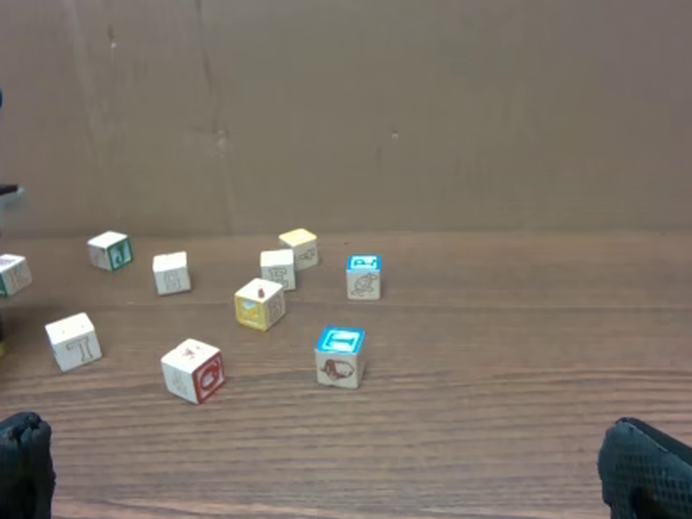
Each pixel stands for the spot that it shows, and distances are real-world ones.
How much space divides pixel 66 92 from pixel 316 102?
27.7 cm

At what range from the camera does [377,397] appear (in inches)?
15.09

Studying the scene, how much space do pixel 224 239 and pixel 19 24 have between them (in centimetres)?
31.2

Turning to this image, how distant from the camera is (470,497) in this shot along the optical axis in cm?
30.7

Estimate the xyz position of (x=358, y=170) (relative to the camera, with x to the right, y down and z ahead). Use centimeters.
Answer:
(1.4, -9.9, 61.1)

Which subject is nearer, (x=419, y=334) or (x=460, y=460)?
(x=460, y=460)

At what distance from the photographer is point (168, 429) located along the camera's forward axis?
1.196 ft

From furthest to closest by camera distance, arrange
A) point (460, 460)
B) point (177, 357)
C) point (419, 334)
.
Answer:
point (419, 334), point (177, 357), point (460, 460)

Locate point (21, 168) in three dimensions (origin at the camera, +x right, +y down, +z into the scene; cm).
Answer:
(-38.6, -10.8, 64.2)

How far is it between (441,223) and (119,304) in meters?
0.354

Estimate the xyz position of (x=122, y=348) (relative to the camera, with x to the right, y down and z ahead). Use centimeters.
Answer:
(-18.3, 7.3, 45.0)

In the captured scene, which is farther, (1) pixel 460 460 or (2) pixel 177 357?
(2) pixel 177 357

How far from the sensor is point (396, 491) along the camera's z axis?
1.029 feet

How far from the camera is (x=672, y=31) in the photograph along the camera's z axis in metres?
0.527

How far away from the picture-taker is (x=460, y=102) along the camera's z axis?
0.571m

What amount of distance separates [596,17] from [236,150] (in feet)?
1.280

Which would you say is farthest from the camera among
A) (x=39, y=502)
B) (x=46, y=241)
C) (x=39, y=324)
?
(x=46, y=241)

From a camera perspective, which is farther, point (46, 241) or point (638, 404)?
point (46, 241)

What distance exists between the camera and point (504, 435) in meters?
0.347

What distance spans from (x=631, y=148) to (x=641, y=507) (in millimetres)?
581

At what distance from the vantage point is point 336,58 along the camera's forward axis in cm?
55.8

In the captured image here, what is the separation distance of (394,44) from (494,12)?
0.101m

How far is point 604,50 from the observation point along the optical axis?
1.765 feet
